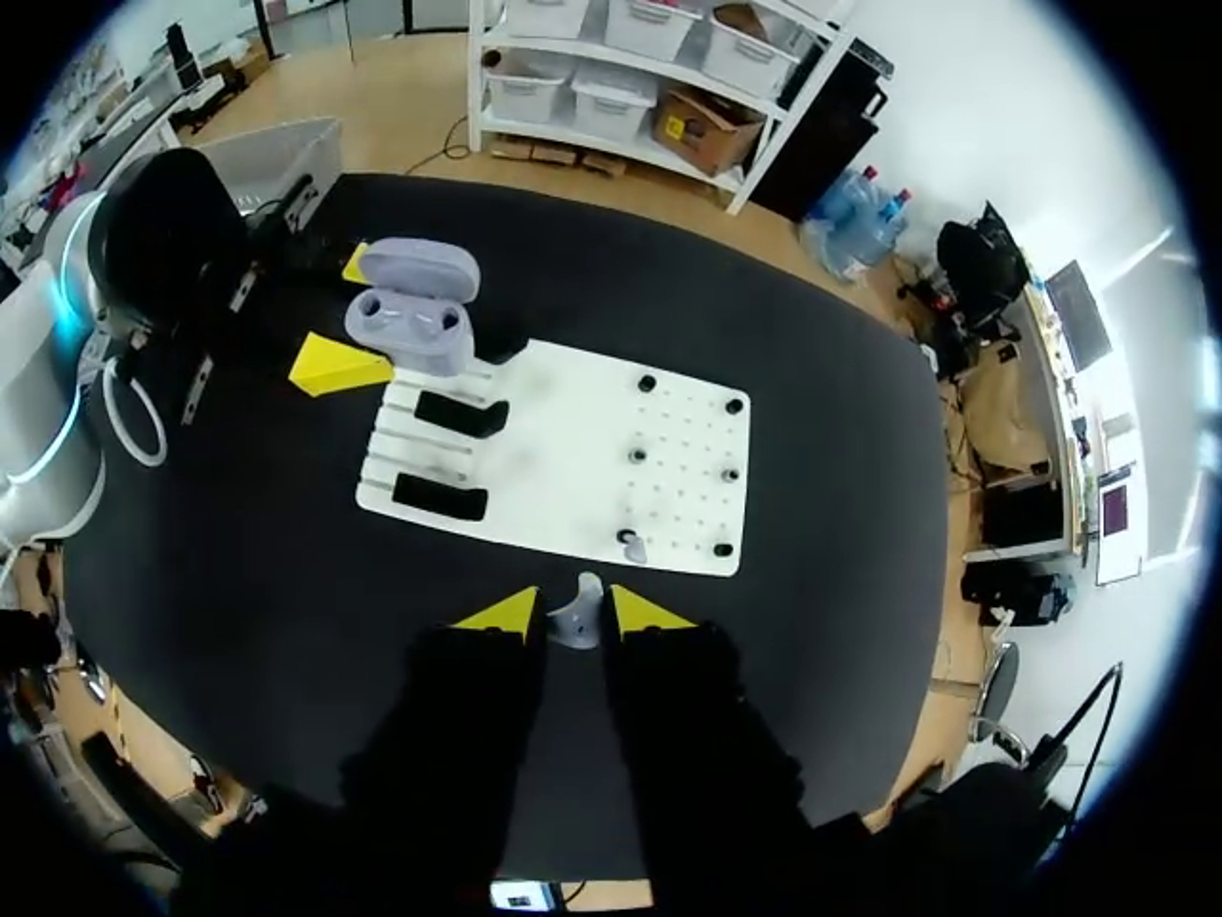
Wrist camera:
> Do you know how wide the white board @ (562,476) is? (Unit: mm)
157 mm.
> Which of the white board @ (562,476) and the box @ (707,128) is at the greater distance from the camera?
The box.
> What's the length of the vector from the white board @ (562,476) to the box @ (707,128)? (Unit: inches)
59.6 in.
